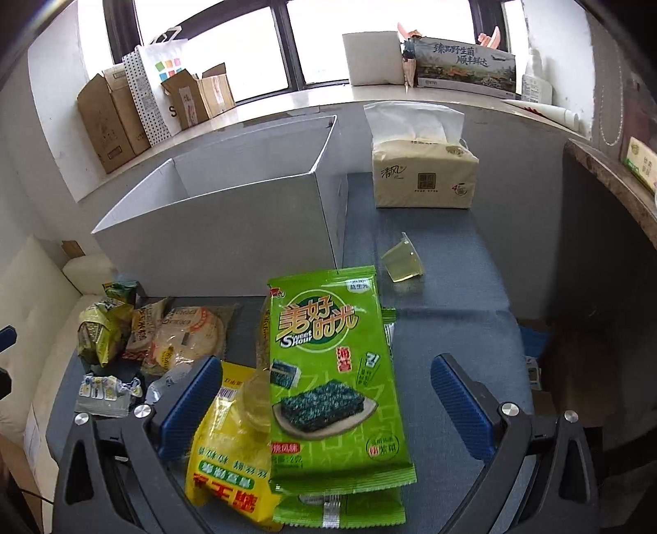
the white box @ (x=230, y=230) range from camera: 18.8 centimetres
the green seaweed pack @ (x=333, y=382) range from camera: 13.3 centimetres
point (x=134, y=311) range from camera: 24.7 centimetres
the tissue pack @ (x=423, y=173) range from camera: 26.7 centimetres
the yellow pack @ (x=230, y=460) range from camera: 13.1 centimetres
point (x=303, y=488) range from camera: 10.0 centimetres
